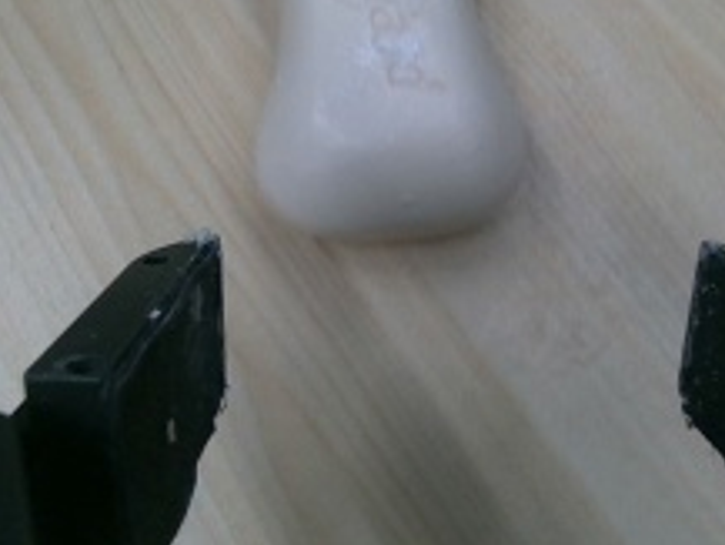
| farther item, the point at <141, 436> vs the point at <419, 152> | point at <419, 152> |
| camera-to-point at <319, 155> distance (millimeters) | 130 |
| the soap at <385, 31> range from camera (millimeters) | 132 |
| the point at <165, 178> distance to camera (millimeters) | 157 |
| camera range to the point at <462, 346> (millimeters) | 149 |
